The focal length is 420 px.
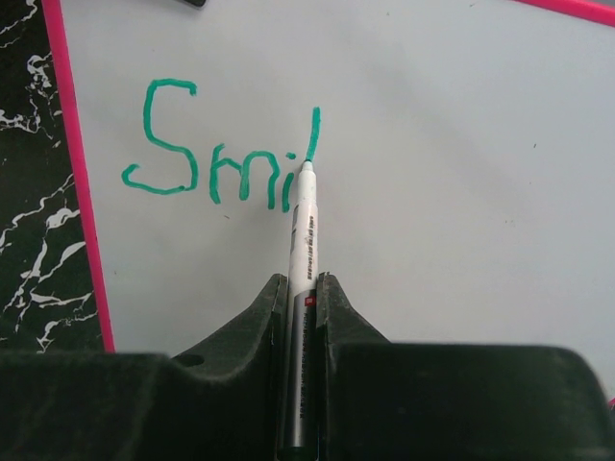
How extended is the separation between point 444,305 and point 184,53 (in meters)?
0.205

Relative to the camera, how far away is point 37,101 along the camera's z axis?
36.2 cm

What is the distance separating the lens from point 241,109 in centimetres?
17.5

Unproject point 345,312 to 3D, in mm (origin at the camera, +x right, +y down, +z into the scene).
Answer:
(10, 21, 104)

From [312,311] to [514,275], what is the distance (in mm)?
172

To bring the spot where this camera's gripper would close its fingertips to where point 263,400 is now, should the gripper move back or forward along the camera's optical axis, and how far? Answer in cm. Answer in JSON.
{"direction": "back", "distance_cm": 7.0}

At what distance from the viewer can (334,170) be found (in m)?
0.196

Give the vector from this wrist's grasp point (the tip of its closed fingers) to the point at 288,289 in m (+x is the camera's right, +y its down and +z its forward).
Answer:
(-0.005, -0.001, -0.017)

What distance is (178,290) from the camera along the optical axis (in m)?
0.243

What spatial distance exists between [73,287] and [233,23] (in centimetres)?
27.1

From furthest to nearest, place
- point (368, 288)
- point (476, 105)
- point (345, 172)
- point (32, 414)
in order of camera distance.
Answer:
point (368, 288) → point (345, 172) → point (476, 105) → point (32, 414)

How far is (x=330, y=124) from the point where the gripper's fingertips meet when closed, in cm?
7.3

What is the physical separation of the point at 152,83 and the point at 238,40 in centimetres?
3.9

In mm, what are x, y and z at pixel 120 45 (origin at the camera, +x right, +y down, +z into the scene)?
(-69, -68, 157)

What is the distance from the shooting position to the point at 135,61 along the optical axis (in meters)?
0.161

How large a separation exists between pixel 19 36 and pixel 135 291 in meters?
0.284

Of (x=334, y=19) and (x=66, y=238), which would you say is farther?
(x=66, y=238)

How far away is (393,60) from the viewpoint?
0.536 ft

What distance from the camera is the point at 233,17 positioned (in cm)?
15.2

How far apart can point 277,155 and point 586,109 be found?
0.139m

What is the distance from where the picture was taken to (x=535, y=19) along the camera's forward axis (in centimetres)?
15.3

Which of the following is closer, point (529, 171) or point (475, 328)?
point (529, 171)

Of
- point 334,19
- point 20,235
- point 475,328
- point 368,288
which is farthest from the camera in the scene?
point 20,235

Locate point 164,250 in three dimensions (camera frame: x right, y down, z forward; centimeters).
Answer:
(-7.5, 1.1, 22.4)

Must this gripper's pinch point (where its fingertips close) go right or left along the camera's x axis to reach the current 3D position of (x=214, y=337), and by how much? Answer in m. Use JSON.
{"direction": "left", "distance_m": 0.019}

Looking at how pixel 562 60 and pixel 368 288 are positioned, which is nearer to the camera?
pixel 562 60

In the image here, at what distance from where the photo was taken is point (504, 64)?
16.5cm
